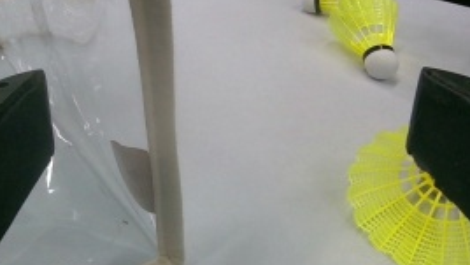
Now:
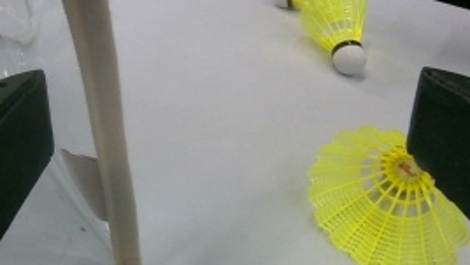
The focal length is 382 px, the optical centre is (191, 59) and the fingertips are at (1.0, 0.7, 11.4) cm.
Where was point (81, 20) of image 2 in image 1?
[144, 14]
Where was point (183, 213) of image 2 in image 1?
[223, 209]
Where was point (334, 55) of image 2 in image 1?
[365, 59]
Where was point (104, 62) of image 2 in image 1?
[162, 55]
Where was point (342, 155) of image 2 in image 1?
[381, 156]
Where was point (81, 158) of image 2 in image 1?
[132, 150]
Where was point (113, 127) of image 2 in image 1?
[165, 119]
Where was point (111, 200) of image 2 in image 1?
[159, 192]
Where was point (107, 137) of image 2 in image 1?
[159, 129]
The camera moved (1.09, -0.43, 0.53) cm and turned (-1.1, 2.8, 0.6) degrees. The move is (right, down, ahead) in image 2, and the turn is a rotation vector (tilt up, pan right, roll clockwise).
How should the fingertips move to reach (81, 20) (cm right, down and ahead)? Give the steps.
Same point in image 1: (144, 14)
Lens distortion: small
With the camera's turn undone = (144, 14) rotated by (1.1, -2.8, -0.6) degrees = (124, 7)
Disparity in x = 124 - 81 = 43 px
Pixels from centre = 124 - 191 = -67 px
Depth = (focal length * move right - pixels from centre * move ahead) / disparity = (382 * 1.09 - (-67) * 0.53) / 43 = (416.38 - (-35.51)) / 43 = 451.89 / 43 = 10.5 cm
Right of the camera = (x - centre x) * depth / focal length = (81 - 191) * 10.5 / 382 = -3.0 cm
Down from the camera = (y - centre y) * depth / focal length = (20 - 59) * 10.5 / 382 = -1.1 cm
Offset = (right, down, depth) - fingertips = (-3.0, -1.1, 10.5) - (1.0, 0.7, 11.4) = (-4.0, -1.8, -0.9) cm
Between the fingers? no
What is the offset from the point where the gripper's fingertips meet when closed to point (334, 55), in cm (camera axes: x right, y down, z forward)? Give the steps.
Same point in image 1: (365, 59)
Lens distortion: small
With the camera's turn undone = (365, 59) rotated by (1.1, -2.8, -0.6) degrees = (343, 50)
Disparity in x = 343 - 334 = 9 px, too small to triangulate
Depth by eye ≈ 33.1 cm
Right of the camera = (x - centre x) * depth / focal length = (334 - 191) * 33.1 / 382 = 12.4 cm
Down from the camera = (y - centre y) * depth / focal length = (55 - 59) * 33.1 / 382 = -0.3 cm
Offset = (right, down, depth) - fingertips = (12.4, -0.3, 33.1) - (1.0, 0.7, 11.4) = (11.4, -1.0, 21.7) cm
Between the fingers? no
